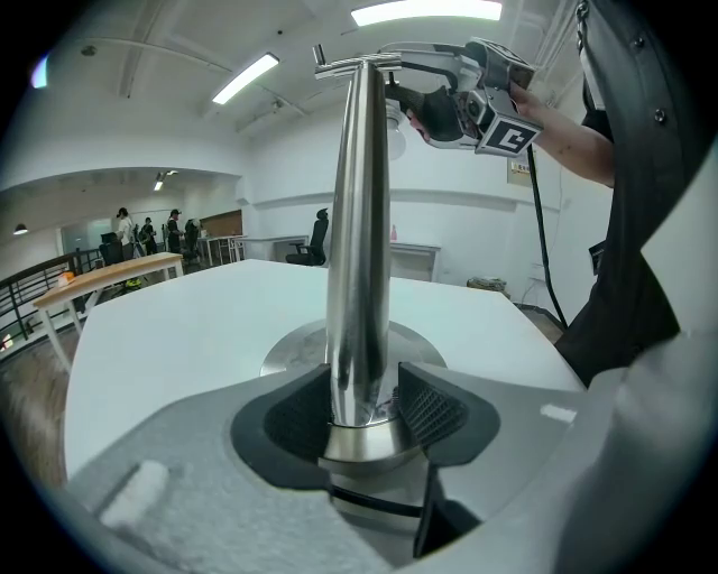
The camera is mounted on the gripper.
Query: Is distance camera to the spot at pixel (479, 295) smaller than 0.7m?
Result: yes
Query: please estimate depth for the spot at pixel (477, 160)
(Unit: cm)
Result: 163.2cm
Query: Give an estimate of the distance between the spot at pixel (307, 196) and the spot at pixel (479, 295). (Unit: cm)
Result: 307.6cm
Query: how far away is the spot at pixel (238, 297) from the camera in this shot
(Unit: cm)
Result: 29.5cm
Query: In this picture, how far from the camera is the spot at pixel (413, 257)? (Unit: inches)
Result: 94.1in
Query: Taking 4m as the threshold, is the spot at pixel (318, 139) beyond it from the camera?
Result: no
